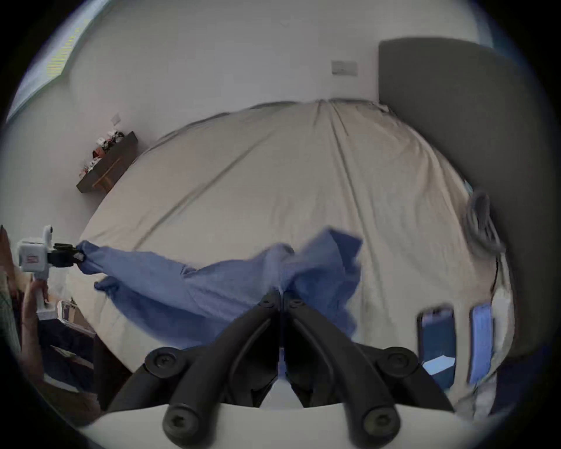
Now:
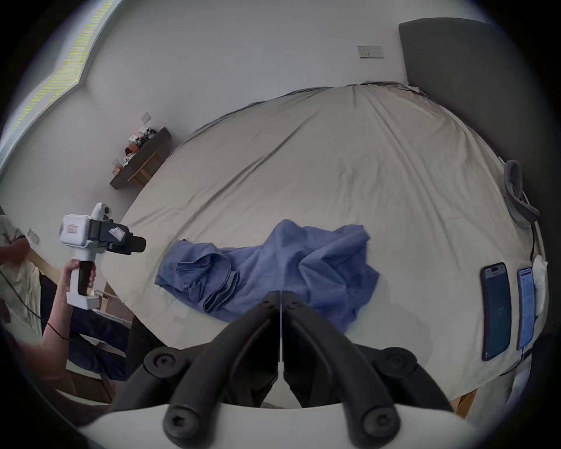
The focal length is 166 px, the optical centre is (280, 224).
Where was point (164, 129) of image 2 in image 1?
[132, 133]
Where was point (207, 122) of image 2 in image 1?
[174, 130]
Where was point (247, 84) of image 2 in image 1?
[215, 94]
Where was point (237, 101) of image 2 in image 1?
[205, 111]
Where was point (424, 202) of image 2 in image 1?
[361, 237]
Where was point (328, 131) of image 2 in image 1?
[278, 154]
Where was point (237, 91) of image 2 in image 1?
[205, 101]
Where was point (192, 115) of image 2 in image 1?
[160, 121]
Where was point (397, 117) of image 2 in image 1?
[354, 138]
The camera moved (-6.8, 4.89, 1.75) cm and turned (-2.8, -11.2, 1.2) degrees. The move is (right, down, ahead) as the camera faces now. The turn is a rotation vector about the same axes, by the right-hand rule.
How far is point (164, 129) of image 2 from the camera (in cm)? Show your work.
In image 1: (132, 133)
Lens distortion: too large to triangulate
Depth by eye ≈ 132.7 cm
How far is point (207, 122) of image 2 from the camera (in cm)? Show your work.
In image 1: (174, 130)
Lens distortion: too large to triangulate
Depth by eye ≈ 129.3 cm
